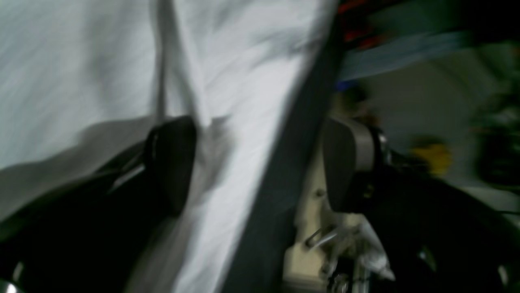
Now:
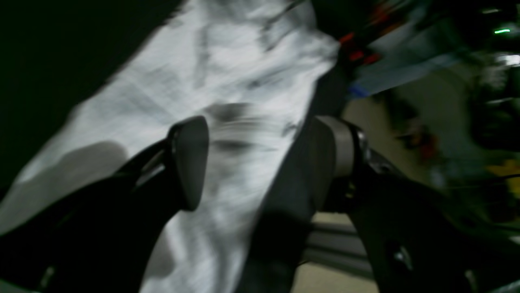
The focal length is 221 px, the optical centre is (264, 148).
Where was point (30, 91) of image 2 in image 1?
out of view
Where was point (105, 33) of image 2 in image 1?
out of view
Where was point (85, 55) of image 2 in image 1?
out of view
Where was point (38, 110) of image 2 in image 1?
out of view
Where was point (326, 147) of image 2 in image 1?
on the gripper
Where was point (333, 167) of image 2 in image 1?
on the gripper
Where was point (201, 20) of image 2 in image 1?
out of view
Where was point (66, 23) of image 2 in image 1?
out of view
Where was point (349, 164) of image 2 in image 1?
on the gripper
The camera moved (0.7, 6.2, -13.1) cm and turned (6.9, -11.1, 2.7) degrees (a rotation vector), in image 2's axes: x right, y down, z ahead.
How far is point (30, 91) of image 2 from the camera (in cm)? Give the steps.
Same point in image 1: out of view, so can't triangulate
Depth by eye ≈ 15.4 cm
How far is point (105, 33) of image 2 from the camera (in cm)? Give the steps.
Same point in image 1: out of view, so can't triangulate
Depth by eye ≈ 19.3 cm
